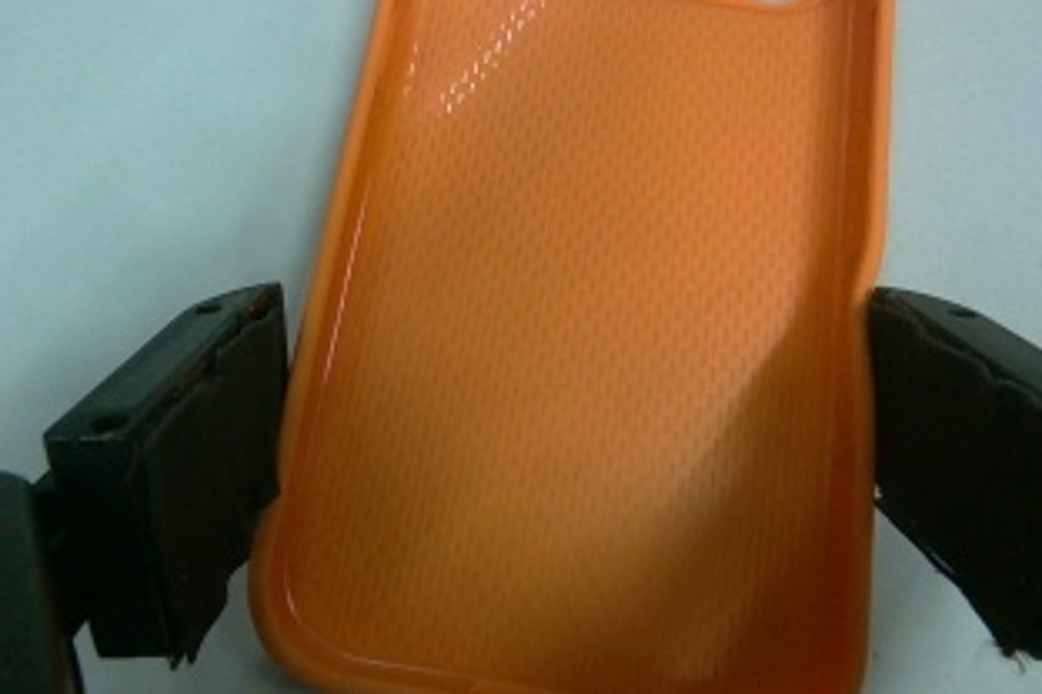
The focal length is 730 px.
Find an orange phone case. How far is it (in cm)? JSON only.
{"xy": [569, 518], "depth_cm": 8.6}
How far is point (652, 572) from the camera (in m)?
0.09
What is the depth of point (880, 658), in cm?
9.1
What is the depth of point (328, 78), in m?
0.12
